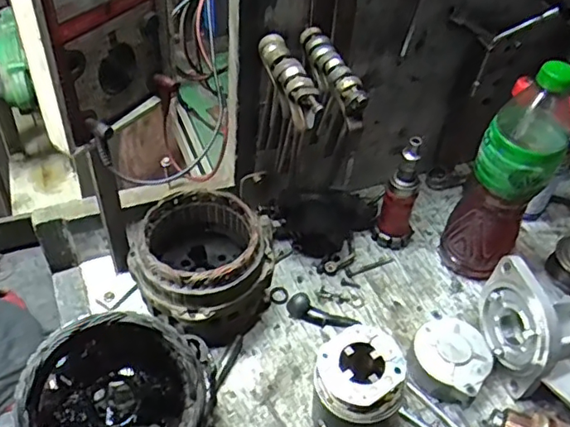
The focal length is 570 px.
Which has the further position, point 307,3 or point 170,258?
point 170,258

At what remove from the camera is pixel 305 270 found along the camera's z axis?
2.241 ft

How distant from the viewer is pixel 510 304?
1.886ft

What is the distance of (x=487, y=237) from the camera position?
24.95 inches

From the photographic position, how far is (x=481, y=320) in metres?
0.64

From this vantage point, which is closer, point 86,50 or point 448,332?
point 86,50

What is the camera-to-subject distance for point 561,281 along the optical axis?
0.68m

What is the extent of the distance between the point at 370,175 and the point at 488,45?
0.728ft

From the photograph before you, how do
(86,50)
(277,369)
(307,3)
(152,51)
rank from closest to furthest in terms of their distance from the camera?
1. (86,50)
2. (152,51)
3. (307,3)
4. (277,369)

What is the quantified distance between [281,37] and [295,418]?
0.37m

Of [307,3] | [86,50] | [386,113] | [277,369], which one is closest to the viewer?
[86,50]

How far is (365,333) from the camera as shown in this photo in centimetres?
49.1

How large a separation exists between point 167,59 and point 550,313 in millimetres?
421

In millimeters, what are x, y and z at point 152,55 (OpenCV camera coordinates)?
(-111, -131, 471)

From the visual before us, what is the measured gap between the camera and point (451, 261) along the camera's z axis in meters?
0.69

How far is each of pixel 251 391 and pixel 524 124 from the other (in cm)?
38.0

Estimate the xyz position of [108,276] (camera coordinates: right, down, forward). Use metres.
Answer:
(-0.204, 0.073, 0.654)

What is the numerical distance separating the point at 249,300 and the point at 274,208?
150 mm

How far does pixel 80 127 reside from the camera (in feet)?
1.41

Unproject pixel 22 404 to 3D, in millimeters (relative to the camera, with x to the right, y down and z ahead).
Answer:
(-176, 128, 379)

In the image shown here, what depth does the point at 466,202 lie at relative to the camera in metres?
0.64

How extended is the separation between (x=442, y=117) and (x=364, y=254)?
209 millimetres
